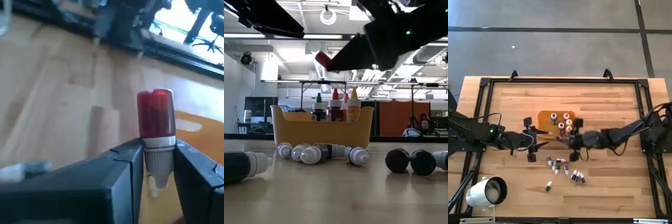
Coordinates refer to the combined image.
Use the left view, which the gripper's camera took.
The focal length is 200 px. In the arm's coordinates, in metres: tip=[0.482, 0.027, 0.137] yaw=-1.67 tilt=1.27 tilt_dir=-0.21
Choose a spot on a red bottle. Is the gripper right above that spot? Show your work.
Red bottle: at (155, 118)
Spot straight below the gripper: (160, 146)
Gap right in the image ~ -0.009 m
Gap up in the image ~ 0.001 m
Image right, in the arm's axes = (cos(yaw), sin(yaw)) = (cos(-1.67), sin(-1.67)) = (-0.099, -0.995)
Image up, in the arm's axes = (-sin(yaw), cos(yaw)) = (0.995, -0.099)
Move = gap right * image right + gap up * image up = -0.009 * (-0.099, -0.995) + 0.001 * (0.995, -0.099) = (0.002, 0.009) m
Goal = tip + move = (0.482, 0.027) + (0.002, 0.009) = (0.484, 0.036) m
Length of the move = sqrt(0.002**2 + 0.009**2) = 0.009 m
Lined up (within 0.02 m)? 0.009 < 0.02, so yes
